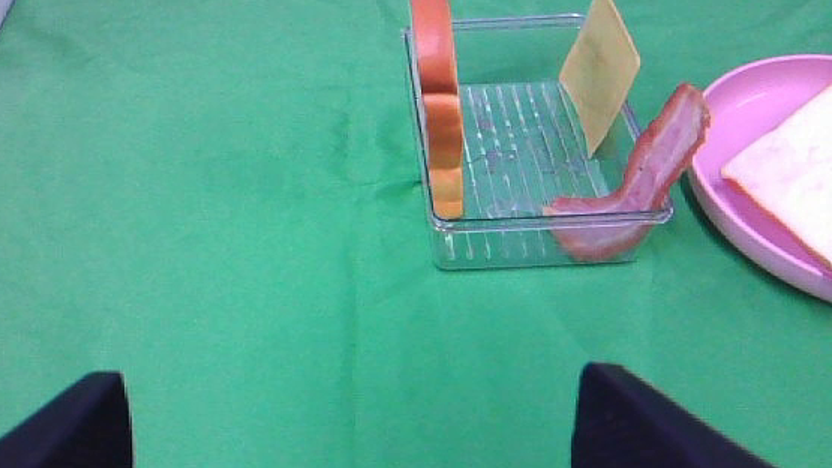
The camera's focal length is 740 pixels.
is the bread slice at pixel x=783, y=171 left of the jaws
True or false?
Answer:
False
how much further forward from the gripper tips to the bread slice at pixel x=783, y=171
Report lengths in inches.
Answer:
About 12.8 in
